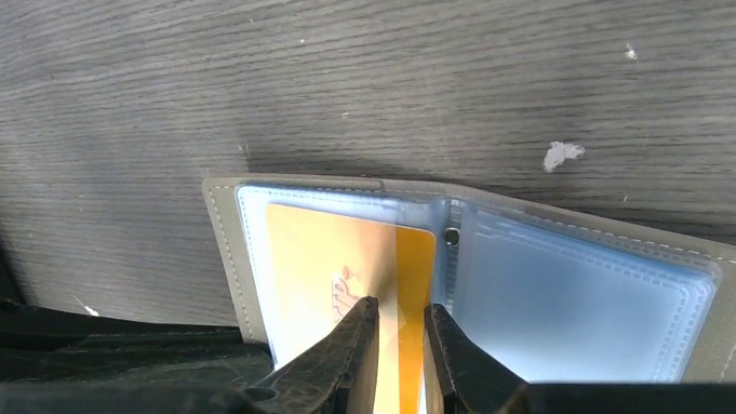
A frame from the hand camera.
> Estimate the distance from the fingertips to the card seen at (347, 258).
2.4 centimeters
